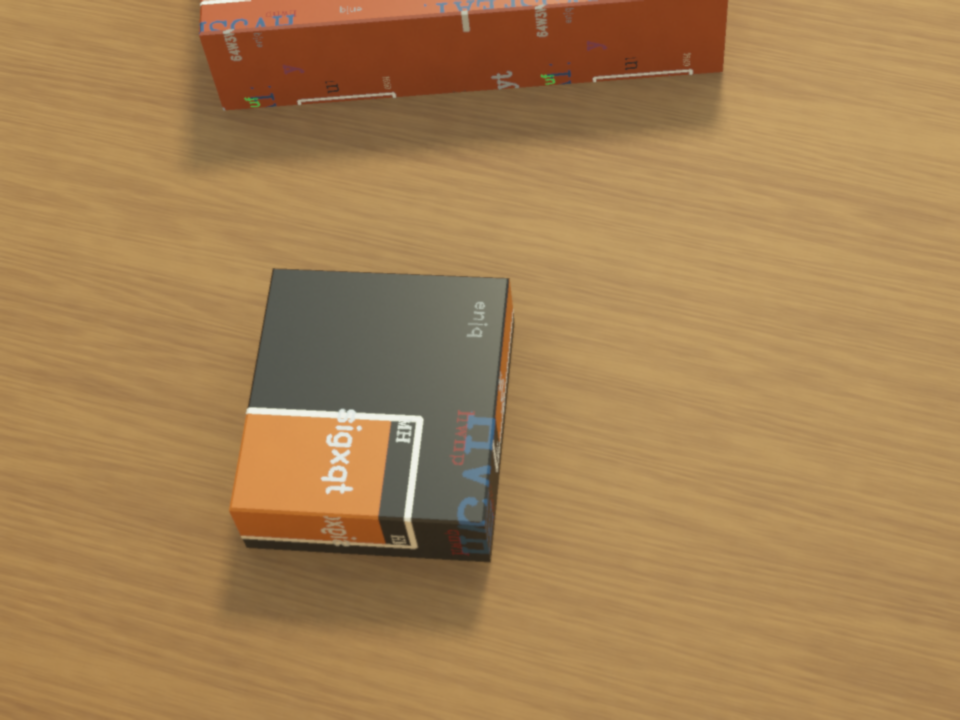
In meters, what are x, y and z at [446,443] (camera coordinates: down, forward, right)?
(0.024, 0.497, -0.009)

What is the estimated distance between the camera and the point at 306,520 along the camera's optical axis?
49.3 centimetres

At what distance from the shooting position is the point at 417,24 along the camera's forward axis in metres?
0.561

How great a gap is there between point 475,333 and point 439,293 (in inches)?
0.70

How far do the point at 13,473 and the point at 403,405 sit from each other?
0.125m

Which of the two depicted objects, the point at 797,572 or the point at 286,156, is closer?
the point at 797,572

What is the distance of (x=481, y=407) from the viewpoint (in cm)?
50.2

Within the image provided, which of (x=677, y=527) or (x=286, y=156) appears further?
(x=286, y=156)

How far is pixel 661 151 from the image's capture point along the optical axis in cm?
57.5

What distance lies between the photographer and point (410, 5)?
0.560m

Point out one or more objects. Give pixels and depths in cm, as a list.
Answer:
- box (376, 415): 50.3 cm

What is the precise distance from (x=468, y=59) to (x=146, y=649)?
217mm

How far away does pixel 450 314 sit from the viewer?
1.698 ft

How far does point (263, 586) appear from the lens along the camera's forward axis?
510 mm

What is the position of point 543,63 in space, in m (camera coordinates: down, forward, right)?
(-0.098, 0.580, 0.021)

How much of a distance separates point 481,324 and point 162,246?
121 millimetres

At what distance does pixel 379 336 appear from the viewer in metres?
0.516

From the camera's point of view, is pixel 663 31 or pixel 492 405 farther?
pixel 663 31
